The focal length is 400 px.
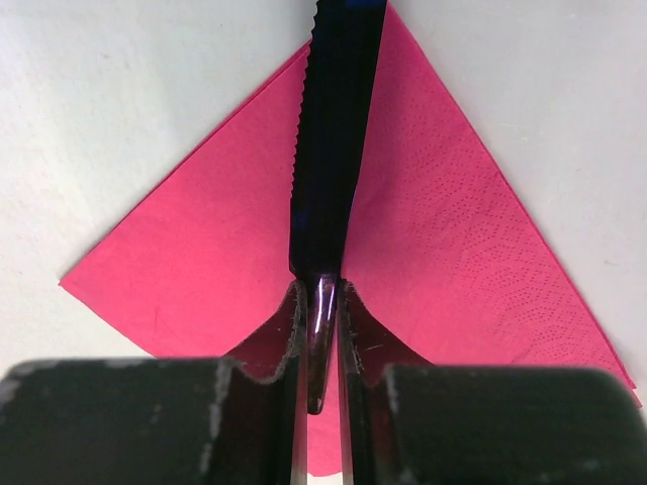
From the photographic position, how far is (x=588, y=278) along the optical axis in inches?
5.86

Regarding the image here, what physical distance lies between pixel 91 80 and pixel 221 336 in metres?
0.126

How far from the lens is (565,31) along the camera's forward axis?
10.5 centimetres

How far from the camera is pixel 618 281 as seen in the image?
147 millimetres

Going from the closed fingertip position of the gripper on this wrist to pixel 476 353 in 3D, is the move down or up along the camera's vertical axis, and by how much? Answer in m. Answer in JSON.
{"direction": "down", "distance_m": 0.033}

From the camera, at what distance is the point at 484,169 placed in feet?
0.426

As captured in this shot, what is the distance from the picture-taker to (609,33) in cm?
10.4

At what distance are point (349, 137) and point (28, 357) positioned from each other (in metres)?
0.252

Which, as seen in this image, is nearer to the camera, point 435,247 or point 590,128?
point 590,128

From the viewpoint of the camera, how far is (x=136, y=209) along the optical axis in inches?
6.41

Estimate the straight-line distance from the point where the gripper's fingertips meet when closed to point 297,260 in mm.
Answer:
15

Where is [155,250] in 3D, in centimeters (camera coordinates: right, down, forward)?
(-7.7, 0.2, 17.4)

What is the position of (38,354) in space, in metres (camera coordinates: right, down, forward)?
(-0.179, 0.068, 0.242)

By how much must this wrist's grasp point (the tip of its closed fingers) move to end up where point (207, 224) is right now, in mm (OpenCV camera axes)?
(-48, -25, 12)

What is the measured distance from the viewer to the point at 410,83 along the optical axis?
0.118 metres

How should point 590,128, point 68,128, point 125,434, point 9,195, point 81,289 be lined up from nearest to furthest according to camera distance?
1. point 125,434
2. point 590,128
3. point 68,128
4. point 9,195
5. point 81,289

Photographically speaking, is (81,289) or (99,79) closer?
(99,79)

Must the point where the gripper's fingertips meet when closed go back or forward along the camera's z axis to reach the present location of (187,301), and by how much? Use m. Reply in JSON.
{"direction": "forward", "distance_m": 0.041}

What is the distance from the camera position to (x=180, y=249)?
0.172m

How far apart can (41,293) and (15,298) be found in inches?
0.79

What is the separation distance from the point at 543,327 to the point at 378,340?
0.110 meters

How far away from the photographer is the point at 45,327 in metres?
0.224

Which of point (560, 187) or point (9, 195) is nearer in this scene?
point (560, 187)

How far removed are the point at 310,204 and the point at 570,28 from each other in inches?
3.55

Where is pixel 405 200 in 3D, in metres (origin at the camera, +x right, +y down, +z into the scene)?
(0.028, -0.016, 0.142)

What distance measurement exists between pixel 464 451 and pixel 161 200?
0.154 metres

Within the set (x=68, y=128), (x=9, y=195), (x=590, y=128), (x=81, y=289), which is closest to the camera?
(x=590, y=128)
